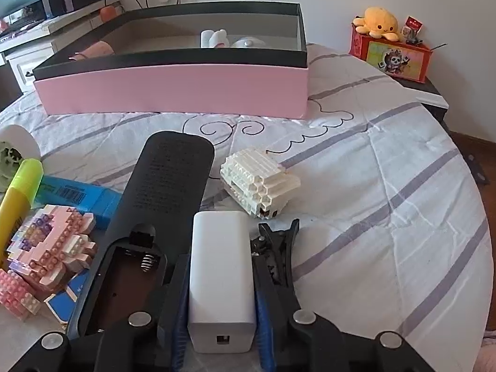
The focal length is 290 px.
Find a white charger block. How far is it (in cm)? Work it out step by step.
Pixel: (221, 279)
Edge pixels: (189, 282), (253, 282)
Apparent size = 253 - 189 = 64 px
Actual size ≈ 2.2 cm
Depth = focal length · actual size / apparent size = 290 · 2.2 / 64 = 10.0 cm
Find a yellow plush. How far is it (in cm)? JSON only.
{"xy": [377, 20], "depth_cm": 85.3}
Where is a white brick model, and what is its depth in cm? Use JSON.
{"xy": [257, 182], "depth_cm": 15.2}
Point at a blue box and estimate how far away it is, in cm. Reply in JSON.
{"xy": [83, 196], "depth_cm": 16.9}
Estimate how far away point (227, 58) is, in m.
0.209
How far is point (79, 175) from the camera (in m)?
0.204
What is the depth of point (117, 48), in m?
0.394
